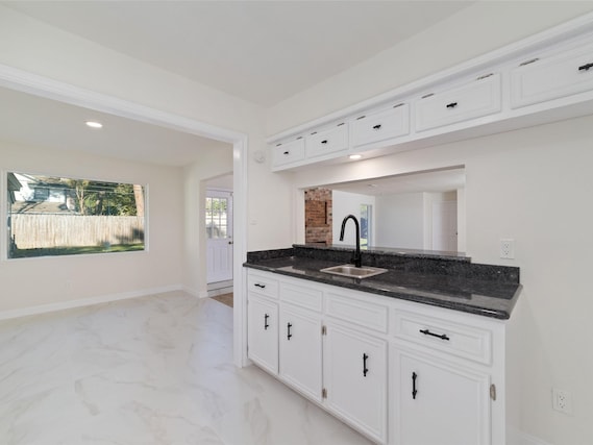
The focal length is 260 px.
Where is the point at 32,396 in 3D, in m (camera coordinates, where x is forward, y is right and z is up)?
(2.08, -2.04, -1.35)

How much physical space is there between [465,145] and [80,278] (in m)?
5.50

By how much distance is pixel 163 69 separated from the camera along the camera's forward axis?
2.10m

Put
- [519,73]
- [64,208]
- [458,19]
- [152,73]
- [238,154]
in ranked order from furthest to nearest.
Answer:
[64,208] → [238,154] → [152,73] → [458,19] → [519,73]

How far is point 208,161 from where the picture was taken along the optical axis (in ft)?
14.9

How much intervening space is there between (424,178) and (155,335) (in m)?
3.78

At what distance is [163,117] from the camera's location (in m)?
2.06

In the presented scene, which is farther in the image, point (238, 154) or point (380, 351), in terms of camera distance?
point (238, 154)

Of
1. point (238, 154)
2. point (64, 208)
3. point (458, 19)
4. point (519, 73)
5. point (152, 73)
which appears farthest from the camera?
point (64, 208)

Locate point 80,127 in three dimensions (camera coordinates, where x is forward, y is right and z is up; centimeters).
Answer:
(317, -255, 112)

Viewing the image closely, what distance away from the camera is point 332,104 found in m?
2.22

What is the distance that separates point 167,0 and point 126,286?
15.4 feet

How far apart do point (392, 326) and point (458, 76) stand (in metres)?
1.46

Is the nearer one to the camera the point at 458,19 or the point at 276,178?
the point at 458,19

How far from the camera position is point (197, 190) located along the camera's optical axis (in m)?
4.90

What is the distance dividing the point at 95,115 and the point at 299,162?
7.27 feet

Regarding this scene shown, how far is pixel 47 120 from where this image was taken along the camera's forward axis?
2.95 m

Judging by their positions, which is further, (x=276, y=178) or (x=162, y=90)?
(x=276, y=178)

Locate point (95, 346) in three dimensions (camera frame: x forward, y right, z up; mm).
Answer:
(2903, -2178, -1346)

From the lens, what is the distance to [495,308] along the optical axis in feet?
3.56

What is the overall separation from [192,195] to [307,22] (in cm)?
409

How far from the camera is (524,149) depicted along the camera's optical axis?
1.50 m

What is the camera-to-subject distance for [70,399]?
2.04 m
